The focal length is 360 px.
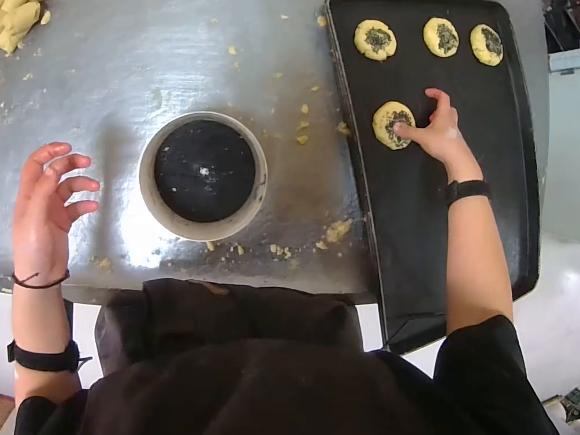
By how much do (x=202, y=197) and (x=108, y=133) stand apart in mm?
170

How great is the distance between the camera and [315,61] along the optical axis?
49.5 cm

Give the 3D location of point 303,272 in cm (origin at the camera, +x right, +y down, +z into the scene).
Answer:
(2.1, 8.5, 55.4)

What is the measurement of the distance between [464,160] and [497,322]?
22.0 cm

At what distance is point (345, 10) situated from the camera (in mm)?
474

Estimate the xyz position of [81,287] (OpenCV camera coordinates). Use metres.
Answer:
(-0.324, 0.111, 0.482)

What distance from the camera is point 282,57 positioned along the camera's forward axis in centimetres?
48.1

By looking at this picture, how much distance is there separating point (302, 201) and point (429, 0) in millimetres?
416

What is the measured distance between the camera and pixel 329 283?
22.27 inches

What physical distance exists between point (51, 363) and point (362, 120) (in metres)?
0.519

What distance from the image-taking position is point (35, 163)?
0.892 feet

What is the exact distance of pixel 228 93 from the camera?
1.572 ft

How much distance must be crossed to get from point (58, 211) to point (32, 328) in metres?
0.121

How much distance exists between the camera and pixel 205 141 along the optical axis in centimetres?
47.4

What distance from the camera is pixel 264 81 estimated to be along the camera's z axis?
48.4 centimetres

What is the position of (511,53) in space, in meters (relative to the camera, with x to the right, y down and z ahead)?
(0.439, -0.320, 0.549)

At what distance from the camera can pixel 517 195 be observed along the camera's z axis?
61.0 centimetres
